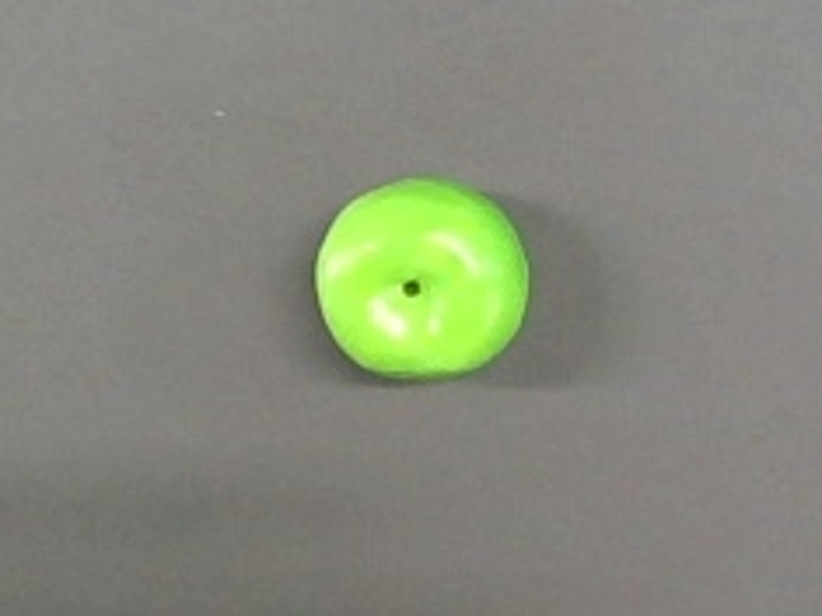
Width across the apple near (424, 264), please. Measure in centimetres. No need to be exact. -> My estimate is 8 cm.
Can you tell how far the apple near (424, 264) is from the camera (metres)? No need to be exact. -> Estimated at 0.49 m.
